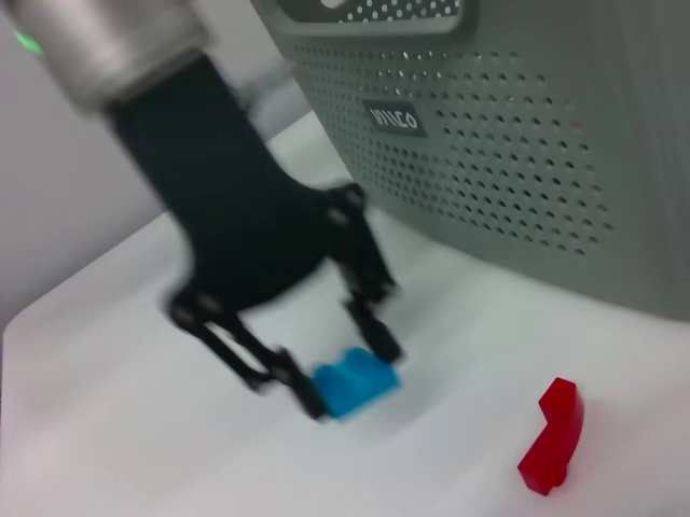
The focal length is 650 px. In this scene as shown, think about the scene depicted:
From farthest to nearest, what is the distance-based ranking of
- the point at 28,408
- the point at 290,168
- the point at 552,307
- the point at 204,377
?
the point at 290,168 > the point at 28,408 > the point at 204,377 > the point at 552,307

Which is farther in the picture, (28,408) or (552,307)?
(28,408)

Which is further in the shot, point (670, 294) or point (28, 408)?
point (28, 408)

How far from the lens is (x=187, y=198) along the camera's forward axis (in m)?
0.251

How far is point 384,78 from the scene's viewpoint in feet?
1.085

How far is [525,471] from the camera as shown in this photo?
0.263m

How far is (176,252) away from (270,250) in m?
0.381

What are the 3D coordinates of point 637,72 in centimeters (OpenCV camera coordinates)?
(9.5, -6.3, 21.8)

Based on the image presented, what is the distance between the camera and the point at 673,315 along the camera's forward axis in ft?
0.967

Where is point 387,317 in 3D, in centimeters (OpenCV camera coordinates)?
(2.2, 3.4, 39.7)

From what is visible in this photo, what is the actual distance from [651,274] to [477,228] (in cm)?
10.2

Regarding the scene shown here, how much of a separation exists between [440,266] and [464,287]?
0.100 feet

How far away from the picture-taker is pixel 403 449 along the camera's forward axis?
0.314m

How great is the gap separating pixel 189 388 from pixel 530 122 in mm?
286

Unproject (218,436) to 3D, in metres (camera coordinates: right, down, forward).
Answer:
(-0.078, 0.103, 0.386)

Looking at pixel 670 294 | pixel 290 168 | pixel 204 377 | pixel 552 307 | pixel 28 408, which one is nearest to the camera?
pixel 670 294

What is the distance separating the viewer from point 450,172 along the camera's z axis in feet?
1.122

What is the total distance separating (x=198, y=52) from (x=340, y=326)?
211 millimetres

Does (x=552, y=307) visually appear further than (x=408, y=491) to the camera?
Yes

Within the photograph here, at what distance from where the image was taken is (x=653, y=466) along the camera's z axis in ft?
0.828

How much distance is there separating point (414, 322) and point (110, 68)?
0.219 meters

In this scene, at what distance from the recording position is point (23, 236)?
696 millimetres

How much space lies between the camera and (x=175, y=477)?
0.375 metres
